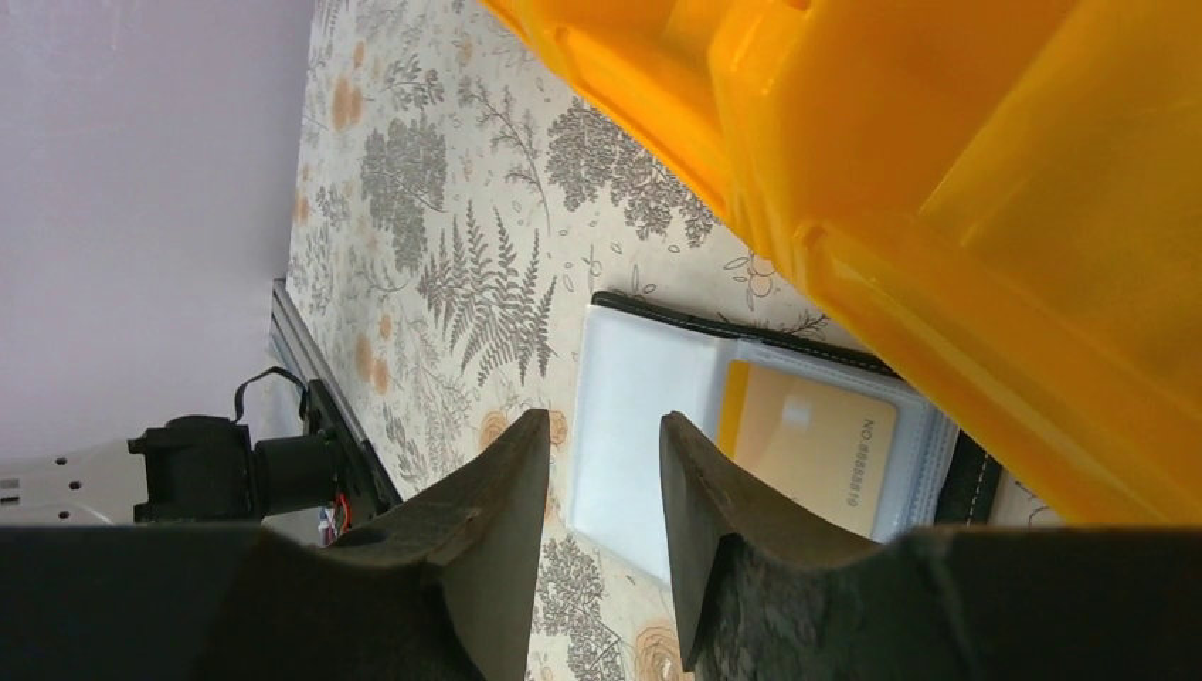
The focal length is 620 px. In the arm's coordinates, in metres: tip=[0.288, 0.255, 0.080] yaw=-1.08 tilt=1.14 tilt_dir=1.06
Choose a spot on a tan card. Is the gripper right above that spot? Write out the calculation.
Tan card: pixel (802, 429)
Spot straight below the gripper: (759, 405)
Gap right in the image: about 0.015 m
Gap up in the image: about -0.006 m
Image right, in the arm's axes = (cos(yaw), sin(yaw)) = (cos(-1.08), sin(-1.08)) = (0.471, -0.882)
Image up, in the arm's axes = (-sin(yaw), cos(yaw)) = (0.882, 0.471)
Move = gap right * image right + gap up * image up = 0.015 * (0.471, -0.882) + (-0.006) * (0.882, 0.471) = (0.002, -0.016) m
Goal = tip + move = (0.288, 0.255) + (0.002, -0.016) = (0.290, 0.239) m
Distance to move = sqrt(0.002^2 + (-0.016)^2) = 0.016 m
Lined up (within 0.02 m)? 0.016 < 0.02, so yes
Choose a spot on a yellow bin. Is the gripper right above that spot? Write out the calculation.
Yellow bin: pixel (940, 148)
Spot straight below the gripper: (759, 405)
Gap right in the image: about 0.055 m
Gap up in the image: about 0.066 m
Image right, in the arm's axes = (cos(yaw), sin(yaw)) = (cos(-1.08), sin(-1.08)) = (0.471, -0.882)
Image up, in the arm's axes = (-sin(yaw), cos(yaw)) = (0.882, 0.471)
Move = gap right * image right + gap up * image up = 0.055 * (0.471, -0.882) + 0.066 * (0.882, 0.471) = (0.084, -0.017) m
Goal = tip + move = (0.288, 0.255) + (0.084, -0.017) = (0.372, 0.238) m
Distance to move = sqrt(0.084^2 + (-0.017)^2) = 0.086 m
Lined up (within 0.02 m)? 0.086 >= 0.02, so no
